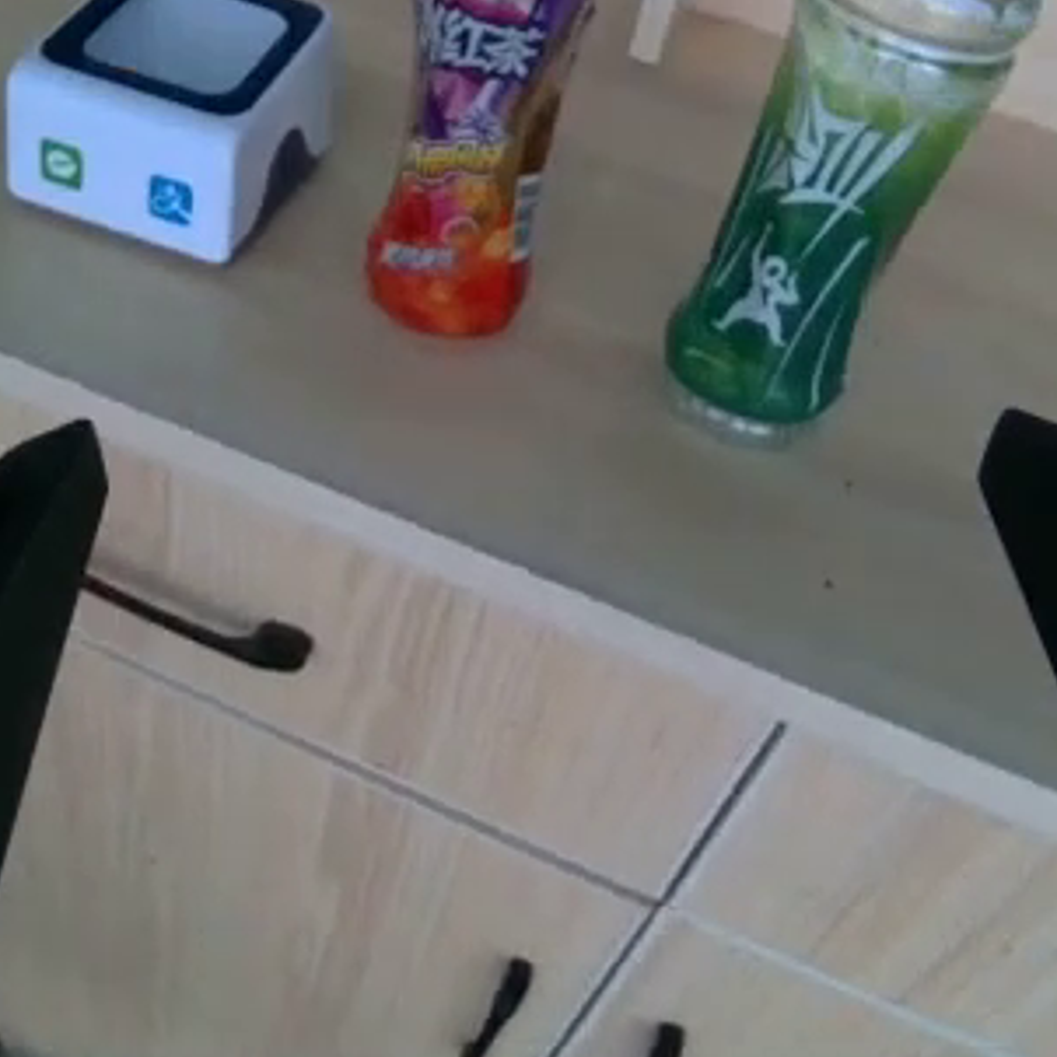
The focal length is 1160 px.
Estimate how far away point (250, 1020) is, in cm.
77.3
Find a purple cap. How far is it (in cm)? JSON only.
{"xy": [481, 103], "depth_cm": 36.8}
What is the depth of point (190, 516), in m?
0.40
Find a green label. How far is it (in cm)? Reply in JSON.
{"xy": [834, 159], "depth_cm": 33.4}
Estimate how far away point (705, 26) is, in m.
0.67
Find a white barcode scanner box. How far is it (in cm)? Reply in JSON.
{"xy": [166, 110], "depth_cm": 40.8}
